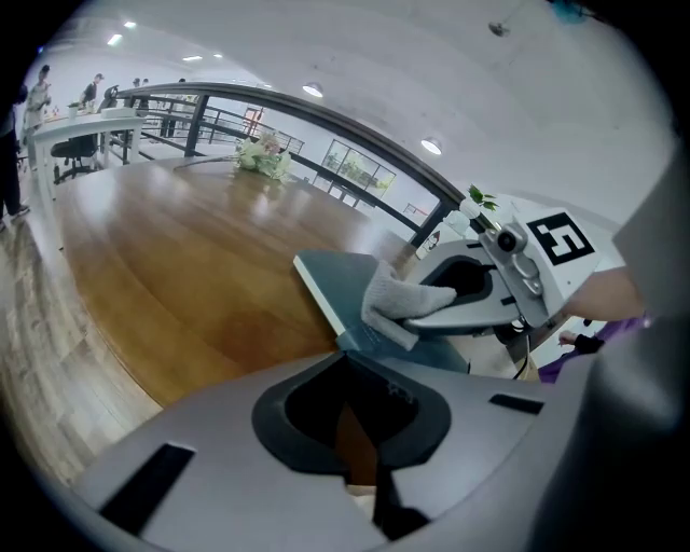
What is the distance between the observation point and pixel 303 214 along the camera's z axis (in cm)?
28.7

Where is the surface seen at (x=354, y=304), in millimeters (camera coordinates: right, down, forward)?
(8, 26, 137)

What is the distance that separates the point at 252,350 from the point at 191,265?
0.087 meters

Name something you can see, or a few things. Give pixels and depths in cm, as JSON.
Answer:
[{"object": "cloth", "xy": [398, 303], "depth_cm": 11.0}, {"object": "notebook", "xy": [335, 272], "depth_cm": 16.1}]

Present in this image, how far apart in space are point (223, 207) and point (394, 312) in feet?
0.783

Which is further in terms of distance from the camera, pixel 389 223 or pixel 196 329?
pixel 389 223

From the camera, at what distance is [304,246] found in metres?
0.207

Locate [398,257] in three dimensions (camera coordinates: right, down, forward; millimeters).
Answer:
(126, -39, 368)

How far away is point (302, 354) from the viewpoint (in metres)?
0.104

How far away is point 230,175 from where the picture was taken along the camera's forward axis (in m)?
0.268

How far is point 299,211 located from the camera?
0.285 m

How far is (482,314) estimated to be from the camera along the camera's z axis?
0.105 meters

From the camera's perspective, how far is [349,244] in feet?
0.934

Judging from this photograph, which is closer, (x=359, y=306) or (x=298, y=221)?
(x=359, y=306)

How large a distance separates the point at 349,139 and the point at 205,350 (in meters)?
0.724

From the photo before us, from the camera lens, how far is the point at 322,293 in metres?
0.129

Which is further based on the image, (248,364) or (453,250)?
(453,250)

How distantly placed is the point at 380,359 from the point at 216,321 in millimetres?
109
